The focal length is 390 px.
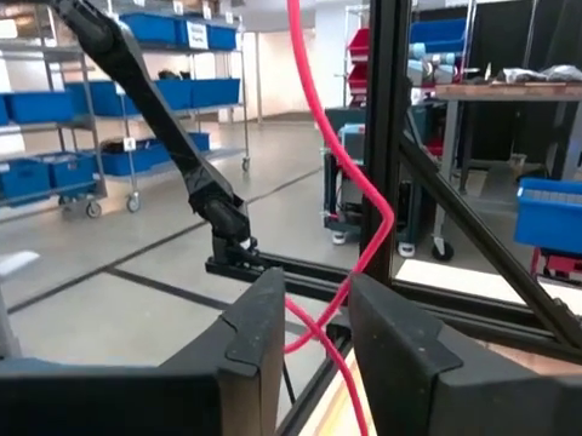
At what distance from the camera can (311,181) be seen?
4.012m

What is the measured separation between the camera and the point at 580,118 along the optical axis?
192.4 centimetres

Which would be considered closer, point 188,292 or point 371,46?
point 371,46

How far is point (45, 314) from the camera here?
1.886 metres

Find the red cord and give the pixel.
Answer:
[376,198]

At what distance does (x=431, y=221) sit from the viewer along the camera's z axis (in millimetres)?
2531

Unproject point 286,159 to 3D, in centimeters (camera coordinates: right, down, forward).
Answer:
(-6.0, -75.4, 505.3)

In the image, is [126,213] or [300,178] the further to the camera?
[300,178]

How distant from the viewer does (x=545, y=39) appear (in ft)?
11.391

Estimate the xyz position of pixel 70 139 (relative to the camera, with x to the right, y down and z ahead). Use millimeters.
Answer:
(-1923, -682, 3364)

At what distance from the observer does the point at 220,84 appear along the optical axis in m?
3.992

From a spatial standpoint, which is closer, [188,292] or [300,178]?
[188,292]

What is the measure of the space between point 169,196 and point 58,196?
0.937m

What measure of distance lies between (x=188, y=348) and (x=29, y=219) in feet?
12.632

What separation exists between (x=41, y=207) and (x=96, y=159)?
0.607 meters

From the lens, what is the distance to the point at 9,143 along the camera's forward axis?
3062 millimetres

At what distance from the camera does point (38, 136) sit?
3217 millimetres

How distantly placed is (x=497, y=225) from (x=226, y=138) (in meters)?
3.444
